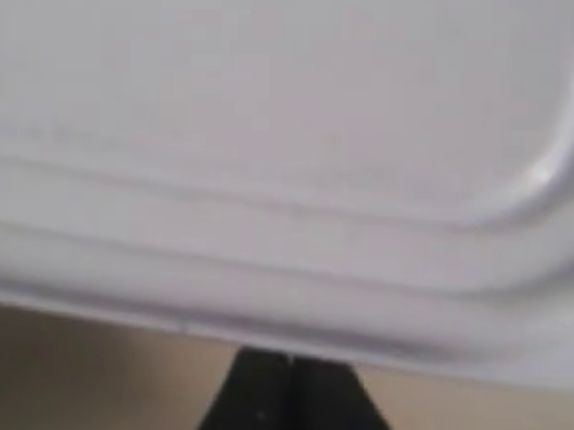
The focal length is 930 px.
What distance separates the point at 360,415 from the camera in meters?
0.098

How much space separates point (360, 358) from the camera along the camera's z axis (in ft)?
0.393

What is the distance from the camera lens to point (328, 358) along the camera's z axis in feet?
0.368

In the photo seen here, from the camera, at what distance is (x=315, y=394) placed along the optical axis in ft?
0.335

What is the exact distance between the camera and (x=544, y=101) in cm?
13.8

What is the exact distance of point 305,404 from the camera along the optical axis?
0.330 ft

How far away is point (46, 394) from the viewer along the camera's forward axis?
0.143m
